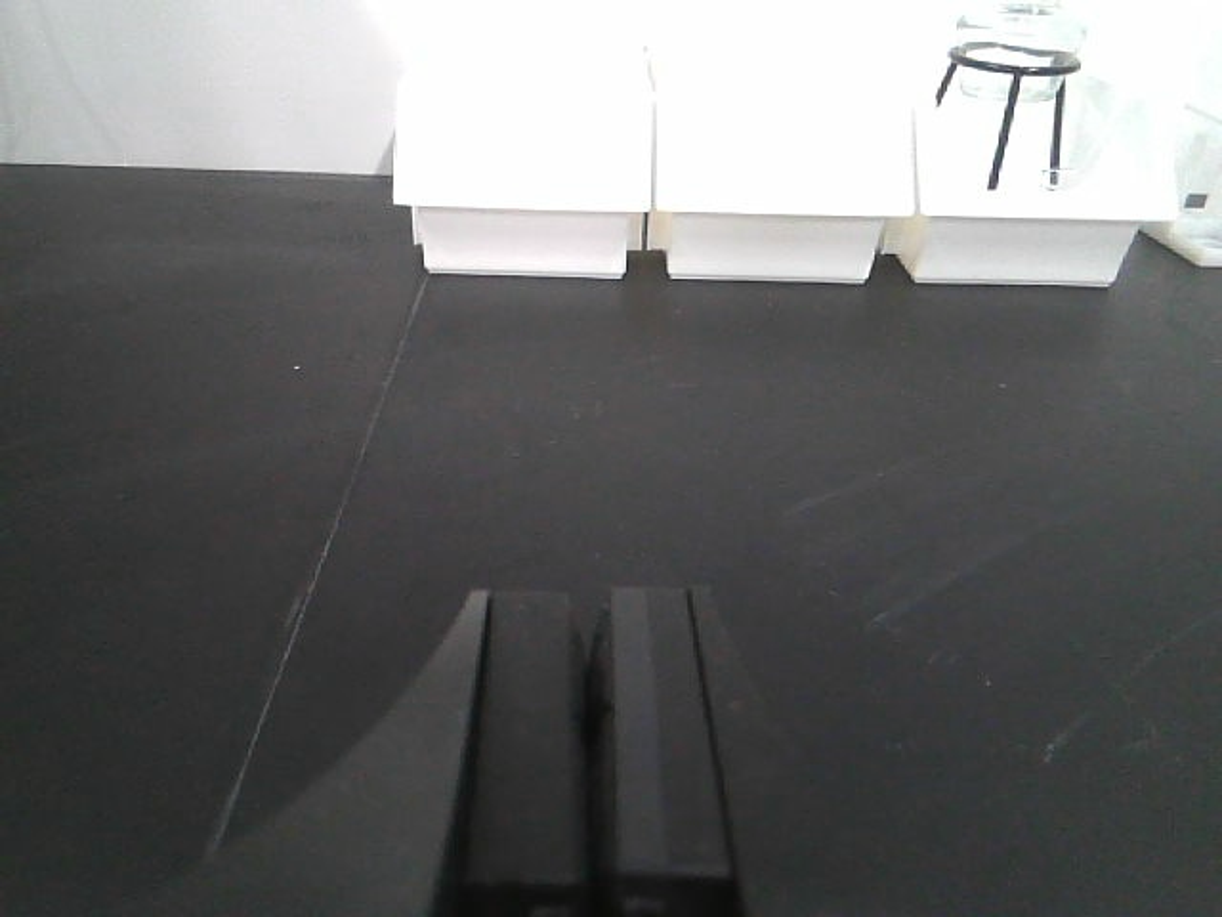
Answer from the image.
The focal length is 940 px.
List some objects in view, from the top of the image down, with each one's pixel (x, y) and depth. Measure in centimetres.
black metal tripod stand: [1060, 63], 58.6 cm
white plastic bin: [1116, 176], 60.0 cm

